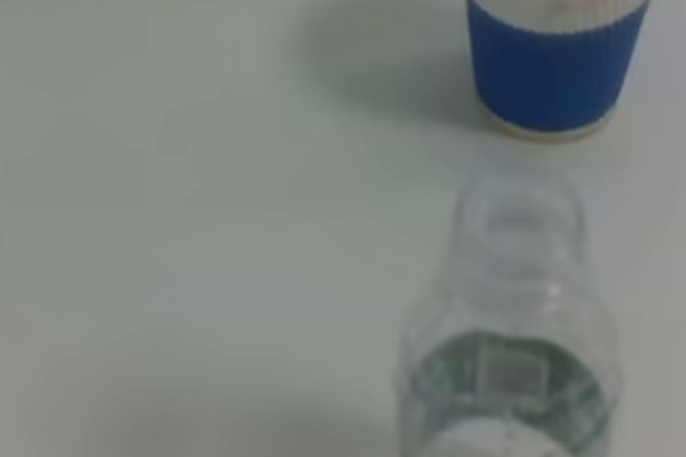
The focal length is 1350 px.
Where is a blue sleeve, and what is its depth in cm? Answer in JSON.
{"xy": [553, 72], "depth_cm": 49.4}
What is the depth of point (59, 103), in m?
0.56
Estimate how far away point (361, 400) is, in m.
0.46
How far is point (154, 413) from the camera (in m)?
0.46
